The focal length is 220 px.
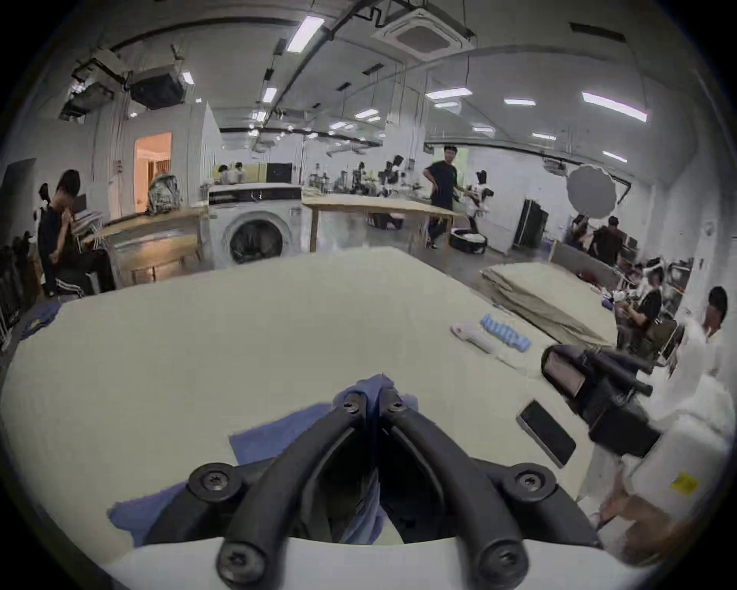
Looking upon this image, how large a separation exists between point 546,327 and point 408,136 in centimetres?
661.5

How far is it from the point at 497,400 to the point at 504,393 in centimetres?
3.2

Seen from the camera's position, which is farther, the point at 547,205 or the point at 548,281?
the point at 547,205

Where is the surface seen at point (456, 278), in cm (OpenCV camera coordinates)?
(107.2, -21.3, 254.5)

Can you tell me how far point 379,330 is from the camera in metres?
0.536

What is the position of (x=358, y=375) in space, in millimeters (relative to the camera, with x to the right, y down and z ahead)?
(-20, 155, 408)

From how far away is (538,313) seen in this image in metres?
1.200

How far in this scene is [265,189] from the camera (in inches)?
43.03

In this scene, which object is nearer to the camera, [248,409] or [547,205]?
[248,409]

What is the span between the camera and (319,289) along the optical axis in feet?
2.239

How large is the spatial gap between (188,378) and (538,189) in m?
8.075

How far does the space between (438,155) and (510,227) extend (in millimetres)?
2538

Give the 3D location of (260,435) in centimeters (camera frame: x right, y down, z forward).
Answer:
(-16.5, 21.4, 26.3)

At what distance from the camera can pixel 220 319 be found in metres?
0.481

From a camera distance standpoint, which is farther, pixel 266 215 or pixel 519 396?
pixel 266 215

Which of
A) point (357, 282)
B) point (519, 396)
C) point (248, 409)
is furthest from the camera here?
point (357, 282)

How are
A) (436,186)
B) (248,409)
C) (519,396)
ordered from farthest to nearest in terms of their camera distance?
(436,186)
(519,396)
(248,409)

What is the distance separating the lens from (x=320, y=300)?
622 millimetres

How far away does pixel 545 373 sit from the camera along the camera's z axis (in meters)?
0.430

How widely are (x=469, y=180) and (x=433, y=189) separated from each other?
64.95 inches

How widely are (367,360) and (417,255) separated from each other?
2.840m

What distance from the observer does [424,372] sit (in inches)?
17.03

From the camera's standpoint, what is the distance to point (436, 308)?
665 mm
